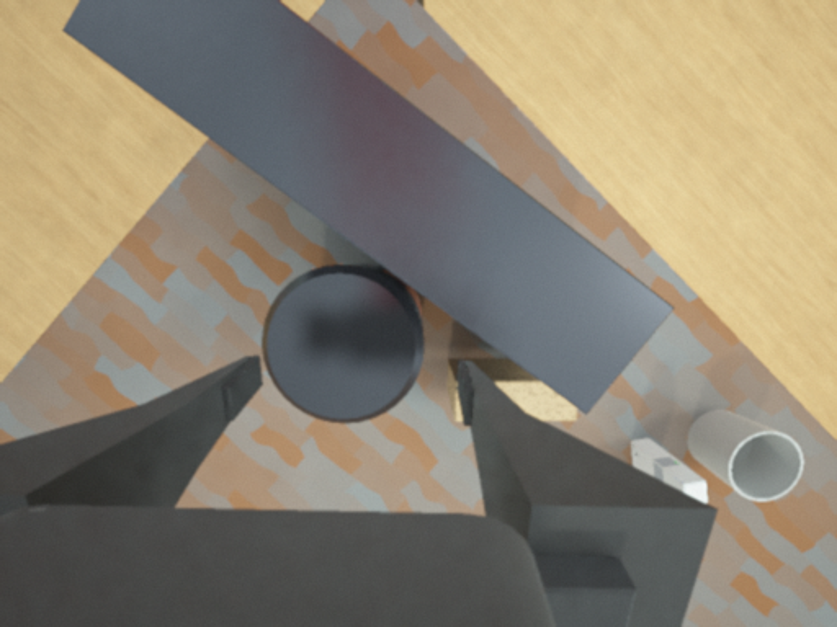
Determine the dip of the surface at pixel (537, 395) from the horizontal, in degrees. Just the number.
0

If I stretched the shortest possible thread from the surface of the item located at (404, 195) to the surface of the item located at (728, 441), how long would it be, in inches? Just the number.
5.7

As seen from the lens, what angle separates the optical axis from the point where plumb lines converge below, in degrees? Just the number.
7

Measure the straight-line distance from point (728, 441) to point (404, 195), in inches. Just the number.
10.7

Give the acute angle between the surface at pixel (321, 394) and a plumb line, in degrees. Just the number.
90

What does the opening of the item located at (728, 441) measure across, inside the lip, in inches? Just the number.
1.8

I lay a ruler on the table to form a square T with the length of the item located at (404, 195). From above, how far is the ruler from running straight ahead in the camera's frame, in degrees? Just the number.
36

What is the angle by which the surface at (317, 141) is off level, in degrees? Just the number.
0

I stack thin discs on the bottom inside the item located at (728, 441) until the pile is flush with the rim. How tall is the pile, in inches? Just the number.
1.4

